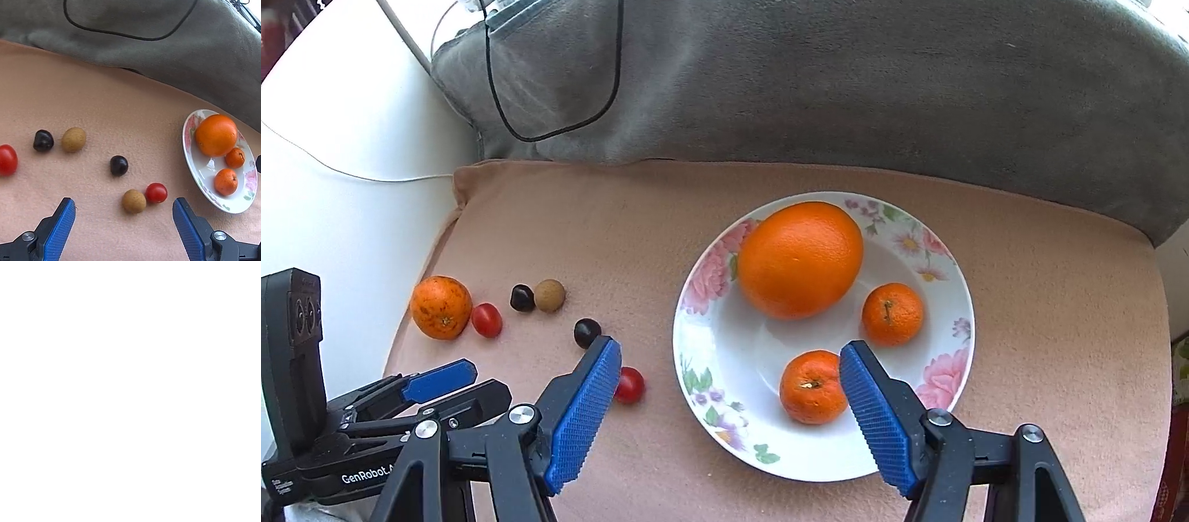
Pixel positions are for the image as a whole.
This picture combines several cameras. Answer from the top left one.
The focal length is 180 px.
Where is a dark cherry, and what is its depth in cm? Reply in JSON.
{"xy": [119, 165], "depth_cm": 20.0}
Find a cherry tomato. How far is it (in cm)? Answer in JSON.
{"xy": [156, 192], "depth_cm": 20.1}
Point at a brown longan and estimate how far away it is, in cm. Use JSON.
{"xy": [133, 200], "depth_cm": 18.7}
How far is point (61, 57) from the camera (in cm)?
25.9
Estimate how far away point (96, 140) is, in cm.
22.3
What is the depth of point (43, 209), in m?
0.168
